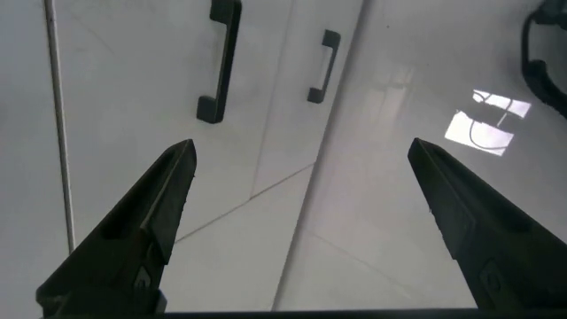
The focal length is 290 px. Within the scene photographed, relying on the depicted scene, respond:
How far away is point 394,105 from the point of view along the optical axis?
0.582 metres

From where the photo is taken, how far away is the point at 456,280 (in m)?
0.578

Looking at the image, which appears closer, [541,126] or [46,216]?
[46,216]

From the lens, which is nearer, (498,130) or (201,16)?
(201,16)

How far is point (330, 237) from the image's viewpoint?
2.355 ft

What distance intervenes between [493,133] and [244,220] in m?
0.454

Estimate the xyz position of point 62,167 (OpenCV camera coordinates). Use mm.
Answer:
(-134, 1, 174)

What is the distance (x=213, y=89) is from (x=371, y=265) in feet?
1.915

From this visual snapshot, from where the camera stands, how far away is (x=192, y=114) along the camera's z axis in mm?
241

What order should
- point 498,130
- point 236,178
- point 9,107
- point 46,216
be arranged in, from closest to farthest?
point 9,107 → point 46,216 → point 236,178 → point 498,130

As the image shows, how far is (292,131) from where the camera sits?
397 millimetres

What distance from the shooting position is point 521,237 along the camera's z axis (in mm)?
76

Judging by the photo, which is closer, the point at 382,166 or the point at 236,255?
the point at 236,255

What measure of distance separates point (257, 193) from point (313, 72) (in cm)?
17.6

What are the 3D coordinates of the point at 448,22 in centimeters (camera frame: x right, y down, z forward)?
(29.6, -25.3, 50.7)

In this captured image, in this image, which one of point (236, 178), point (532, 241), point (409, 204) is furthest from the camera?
point (409, 204)

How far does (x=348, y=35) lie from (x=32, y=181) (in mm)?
412

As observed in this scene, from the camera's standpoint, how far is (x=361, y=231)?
0.672 m

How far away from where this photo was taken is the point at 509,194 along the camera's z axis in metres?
0.503

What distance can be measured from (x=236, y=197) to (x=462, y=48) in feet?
1.552

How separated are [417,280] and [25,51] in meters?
0.707

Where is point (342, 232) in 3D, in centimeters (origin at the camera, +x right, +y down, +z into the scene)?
(14.5, 16.3, 69.9)

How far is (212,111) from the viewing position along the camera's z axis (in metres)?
0.252
